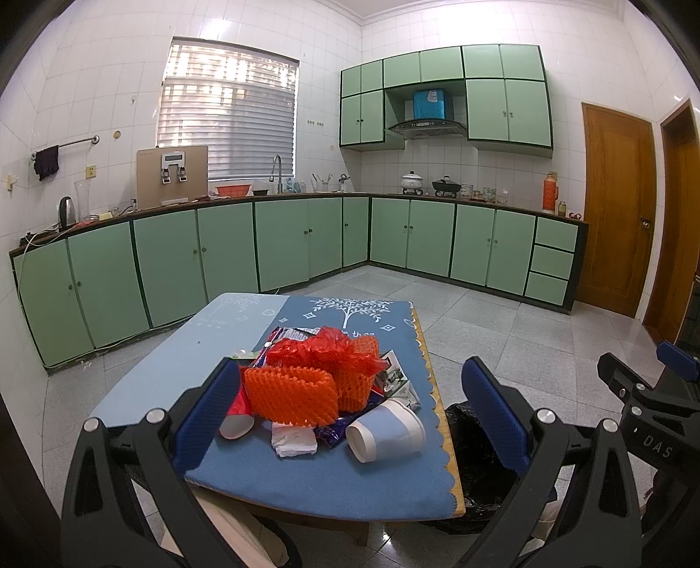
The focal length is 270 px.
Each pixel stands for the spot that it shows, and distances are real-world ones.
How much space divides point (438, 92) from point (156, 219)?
2.766 metres

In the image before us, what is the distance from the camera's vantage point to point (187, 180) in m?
1.493

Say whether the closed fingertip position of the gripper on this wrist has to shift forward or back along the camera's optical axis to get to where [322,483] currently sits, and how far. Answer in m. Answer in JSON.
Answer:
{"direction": "forward", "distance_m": 0.107}

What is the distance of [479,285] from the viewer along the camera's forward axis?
2.248 meters

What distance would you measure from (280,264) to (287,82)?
1.968 m

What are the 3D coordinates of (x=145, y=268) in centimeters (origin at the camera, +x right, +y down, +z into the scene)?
(-123.2, -10.8, 124.9)

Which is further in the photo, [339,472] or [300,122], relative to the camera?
[300,122]

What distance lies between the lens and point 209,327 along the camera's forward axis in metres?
0.560

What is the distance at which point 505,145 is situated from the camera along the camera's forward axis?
6.270 feet

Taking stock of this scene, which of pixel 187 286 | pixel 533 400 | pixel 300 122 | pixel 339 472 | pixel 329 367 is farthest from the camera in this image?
pixel 300 122

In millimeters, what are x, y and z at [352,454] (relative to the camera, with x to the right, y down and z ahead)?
(0, 201, 279)

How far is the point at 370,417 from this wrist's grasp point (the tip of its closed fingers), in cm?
19.7

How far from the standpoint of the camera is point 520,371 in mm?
1161

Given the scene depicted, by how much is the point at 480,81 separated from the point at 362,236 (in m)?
2.038

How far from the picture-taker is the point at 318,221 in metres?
2.259

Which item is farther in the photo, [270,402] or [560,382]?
[560,382]

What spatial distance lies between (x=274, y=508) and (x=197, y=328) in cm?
46.7

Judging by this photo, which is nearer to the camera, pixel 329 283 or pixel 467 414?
pixel 467 414

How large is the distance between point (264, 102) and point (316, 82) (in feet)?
2.611

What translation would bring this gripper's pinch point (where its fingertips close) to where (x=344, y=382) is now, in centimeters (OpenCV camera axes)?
(-1.1, 8.9, 20.5)

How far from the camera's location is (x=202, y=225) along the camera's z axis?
4.901 ft

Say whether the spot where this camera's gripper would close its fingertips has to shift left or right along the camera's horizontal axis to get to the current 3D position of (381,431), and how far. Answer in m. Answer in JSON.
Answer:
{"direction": "right", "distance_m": 0.033}

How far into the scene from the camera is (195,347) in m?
0.478

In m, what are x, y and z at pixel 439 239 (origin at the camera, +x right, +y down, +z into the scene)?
(0.801, -0.445, 2.392)

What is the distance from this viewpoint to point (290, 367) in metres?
0.321

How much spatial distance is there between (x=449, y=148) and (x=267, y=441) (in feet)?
10.114

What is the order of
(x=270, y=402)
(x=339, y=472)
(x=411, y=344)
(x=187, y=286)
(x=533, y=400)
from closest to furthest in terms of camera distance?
(x=339, y=472), (x=270, y=402), (x=411, y=344), (x=533, y=400), (x=187, y=286)
